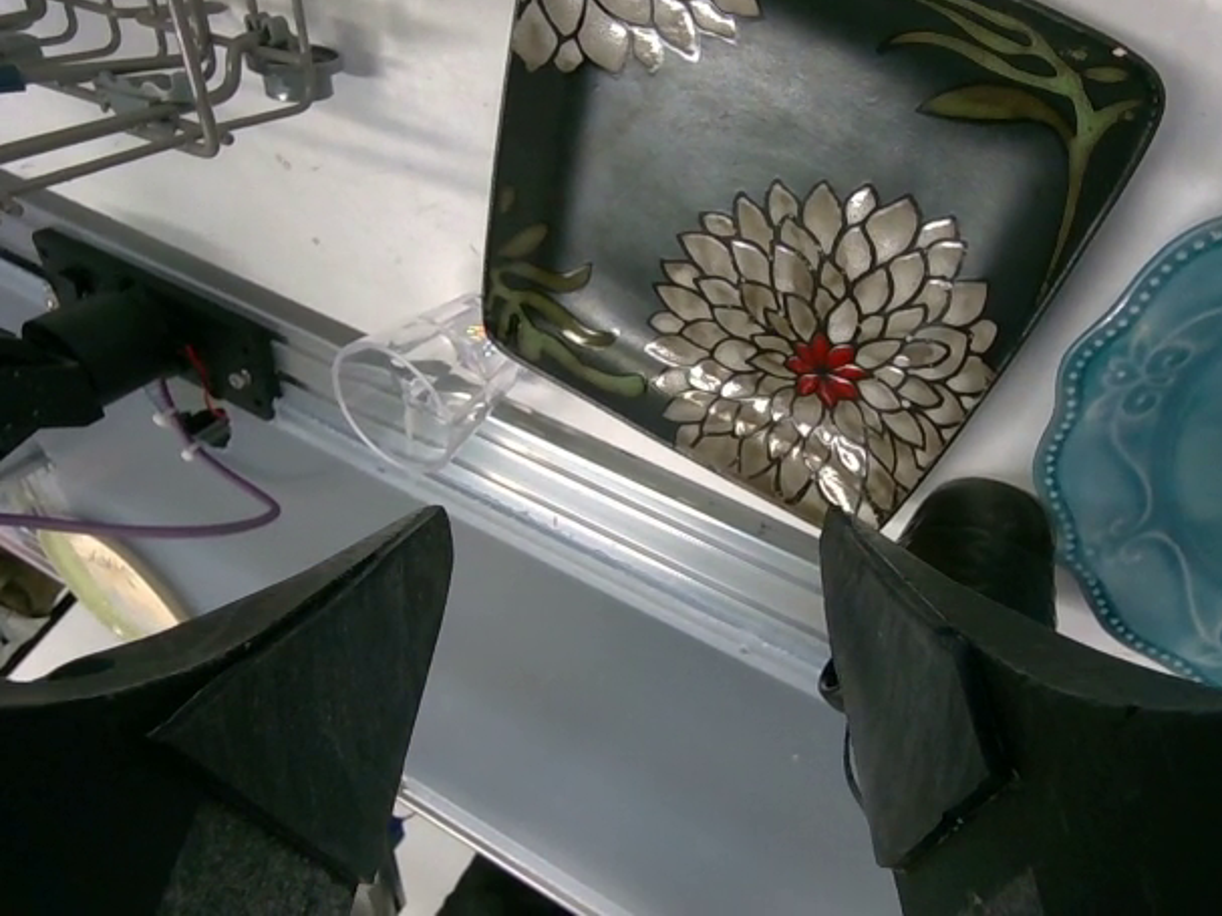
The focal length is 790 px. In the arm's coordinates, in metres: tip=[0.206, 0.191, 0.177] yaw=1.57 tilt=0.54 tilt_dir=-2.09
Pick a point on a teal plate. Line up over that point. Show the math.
Teal plate: pixel (1160, 472)
Spot straight below the gripper: (867, 238)
Offset right in the picture ≈ 0.107 m
Offset up in the picture ≈ -0.061 m
Picture right, in the arm's axes = (cos(yaw), sin(yaw)) = (cos(1.57), sin(1.57)) = (0.001, 1.000)
Picture up, in the arm's axes = (-sin(yaw), cos(yaw)) = (-1.000, 0.001)
Move = offset right × picture right + offset up × picture up = 0.107 × (0.001, 1.000) + (-0.061) × (-1.000, 0.001) = (0.061, 0.107) m
Target = tip + move = (0.206, 0.191) + (0.061, 0.107) = (0.267, 0.298) m
Distance to move = √(0.061² + 0.107²) = 0.123 m
Lined up before the move (within 0.02 m)? 0.123 ≥ 0.02, so no
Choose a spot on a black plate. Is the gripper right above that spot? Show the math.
Black plate: pixel (802, 180)
Spot straight below the gripper: (867, 238)
Offset right in the picture ≈ -0.024 m
Offset up in the picture ≈ 0.016 m
Picture right, in the arm's axes = (cos(yaw), sin(yaw)) = (cos(1.57), sin(1.57)) = (0.001, 1.000)
Picture up, in the arm's axes = (-sin(yaw), cos(yaw)) = (-1.000, 0.001)
Move = offset right × picture right + offset up × picture up = -0.024 × (0.001, 1.000) + 0.016 × (-1.000, 0.001) = (-0.016, -0.024) m
Target = tip + move = (0.206, 0.191) + (-0.016, -0.024) = (0.190, 0.167) m
Distance to move = √((-0.016)² + (-0.024)²) = 0.029 m
Lined up (within 0.02 m)? 0.029 ≥ 0.02, so no
